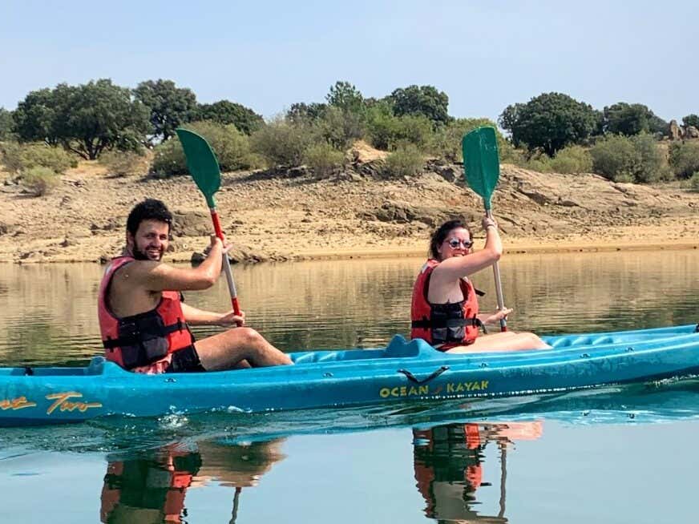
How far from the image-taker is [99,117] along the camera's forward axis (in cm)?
4205

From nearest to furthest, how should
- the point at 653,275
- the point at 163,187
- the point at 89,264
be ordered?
1. the point at 653,275
2. the point at 89,264
3. the point at 163,187

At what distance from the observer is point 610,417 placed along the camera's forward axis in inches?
300

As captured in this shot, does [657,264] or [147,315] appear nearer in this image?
[147,315]

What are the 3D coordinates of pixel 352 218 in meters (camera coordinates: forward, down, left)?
(27.36, -0.90, -0.06)

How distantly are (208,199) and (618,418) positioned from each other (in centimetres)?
351

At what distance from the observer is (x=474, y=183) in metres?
10.6

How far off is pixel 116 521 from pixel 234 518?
0.48 metres

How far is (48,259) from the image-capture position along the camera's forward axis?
25.7m

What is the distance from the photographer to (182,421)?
765cm

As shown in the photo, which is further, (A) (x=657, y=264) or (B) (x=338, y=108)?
(B) (x=338, y=108)

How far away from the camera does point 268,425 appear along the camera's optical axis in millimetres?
7597

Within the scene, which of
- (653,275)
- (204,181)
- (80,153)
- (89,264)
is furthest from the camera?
(80,153)

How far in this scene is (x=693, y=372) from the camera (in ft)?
29.5

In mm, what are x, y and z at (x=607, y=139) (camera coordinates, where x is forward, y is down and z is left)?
(38701, -3623, -7632)

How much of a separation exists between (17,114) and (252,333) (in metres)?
38.1

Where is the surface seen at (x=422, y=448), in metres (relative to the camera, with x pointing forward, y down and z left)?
(6.87, 0.97, -0.38)

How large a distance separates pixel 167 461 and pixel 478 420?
1.93m

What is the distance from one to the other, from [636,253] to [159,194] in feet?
36.1

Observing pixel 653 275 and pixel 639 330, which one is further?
pixel 653 275

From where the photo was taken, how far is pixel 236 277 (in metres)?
21.0

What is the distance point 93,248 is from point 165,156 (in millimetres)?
6297

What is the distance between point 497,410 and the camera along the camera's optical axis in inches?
313
